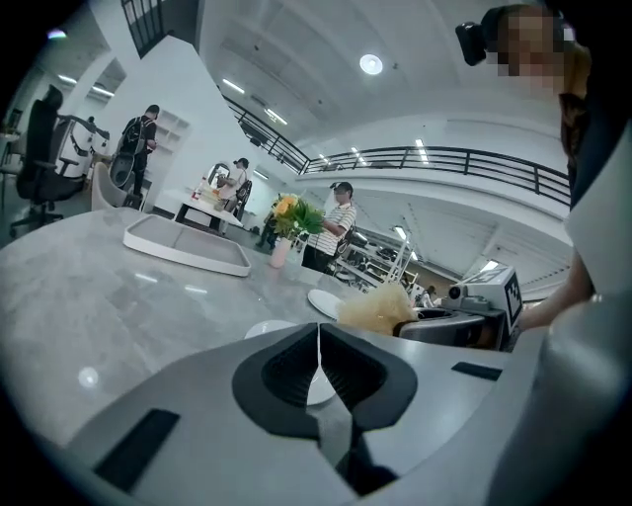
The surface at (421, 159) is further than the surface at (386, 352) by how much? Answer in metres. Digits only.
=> 2.41
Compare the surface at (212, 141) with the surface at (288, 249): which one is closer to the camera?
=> surface at (288, 249)
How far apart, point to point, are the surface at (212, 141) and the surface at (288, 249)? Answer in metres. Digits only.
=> 3.48
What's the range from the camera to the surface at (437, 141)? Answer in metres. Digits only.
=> 2.17
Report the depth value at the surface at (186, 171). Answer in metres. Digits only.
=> 2.18
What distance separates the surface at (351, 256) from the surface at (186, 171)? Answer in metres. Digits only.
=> 3.95
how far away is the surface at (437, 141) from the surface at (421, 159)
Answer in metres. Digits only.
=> 0.58
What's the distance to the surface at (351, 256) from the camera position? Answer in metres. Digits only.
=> 3.32
